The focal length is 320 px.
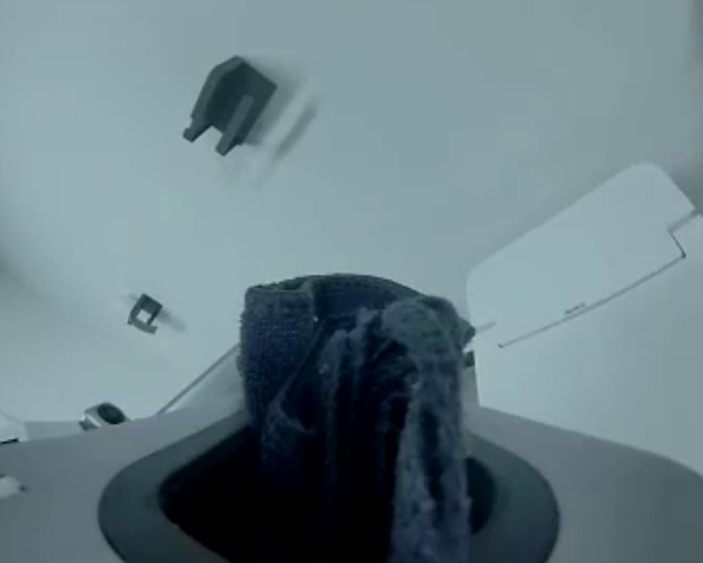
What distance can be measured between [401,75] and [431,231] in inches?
14.33

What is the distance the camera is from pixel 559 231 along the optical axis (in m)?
0.507

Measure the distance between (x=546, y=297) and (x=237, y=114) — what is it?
612mm

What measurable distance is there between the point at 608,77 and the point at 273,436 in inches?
26.89

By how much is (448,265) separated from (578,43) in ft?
1.853

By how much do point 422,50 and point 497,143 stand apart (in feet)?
0.742

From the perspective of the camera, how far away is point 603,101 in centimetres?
43.9

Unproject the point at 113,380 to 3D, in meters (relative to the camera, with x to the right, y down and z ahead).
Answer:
(-1.561, 0.716, 1.839)

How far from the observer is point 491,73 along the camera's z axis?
45.2 centimetres

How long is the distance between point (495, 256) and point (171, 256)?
0.986 meters

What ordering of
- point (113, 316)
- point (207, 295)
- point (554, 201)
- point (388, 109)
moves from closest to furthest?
point (388, 109) → point (554, 201) → point (207, 295) → point (113, 316)

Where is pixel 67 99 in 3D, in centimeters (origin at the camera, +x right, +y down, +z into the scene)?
(-76.7, -46.2, 58.8)

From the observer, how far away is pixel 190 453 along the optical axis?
2.61 inches

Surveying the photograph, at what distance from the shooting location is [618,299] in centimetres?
38.2

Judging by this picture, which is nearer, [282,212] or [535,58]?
[535,58]

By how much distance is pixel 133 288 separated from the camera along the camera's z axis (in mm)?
1266

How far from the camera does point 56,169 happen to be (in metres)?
0.797

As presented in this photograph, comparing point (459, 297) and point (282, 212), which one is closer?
point (282, 212)

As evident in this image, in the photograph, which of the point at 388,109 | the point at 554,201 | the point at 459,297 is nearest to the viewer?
the point at 388,109

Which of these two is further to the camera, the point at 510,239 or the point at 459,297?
the point at 459,297

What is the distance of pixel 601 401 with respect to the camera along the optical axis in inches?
13.76

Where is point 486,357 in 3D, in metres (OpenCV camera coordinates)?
(0.229, 0.132, 0.533)

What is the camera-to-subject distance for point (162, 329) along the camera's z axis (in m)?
1.506
